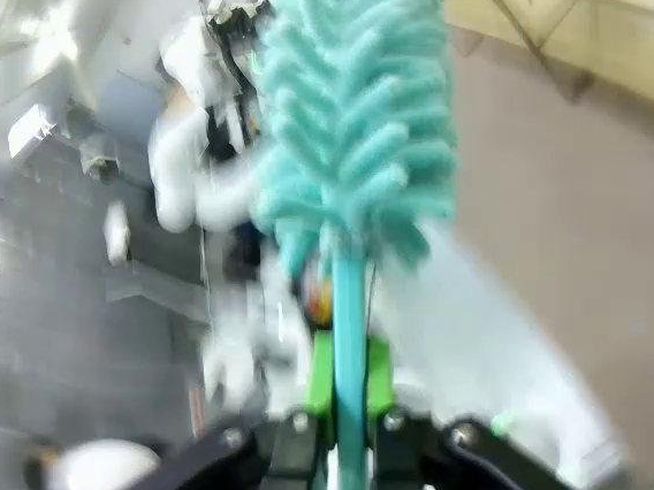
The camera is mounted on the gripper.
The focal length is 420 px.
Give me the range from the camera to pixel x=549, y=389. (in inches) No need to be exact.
Approx. 26 in

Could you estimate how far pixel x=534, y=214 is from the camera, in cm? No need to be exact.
Approx. 66 cm

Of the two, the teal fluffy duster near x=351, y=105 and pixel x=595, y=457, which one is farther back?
Pixel x=595, y=457

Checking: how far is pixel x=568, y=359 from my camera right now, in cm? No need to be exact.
Approx. 53 cm

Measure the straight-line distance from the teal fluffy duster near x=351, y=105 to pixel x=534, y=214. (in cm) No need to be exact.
Approx. 65 cm

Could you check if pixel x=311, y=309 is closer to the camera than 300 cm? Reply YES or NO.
YES

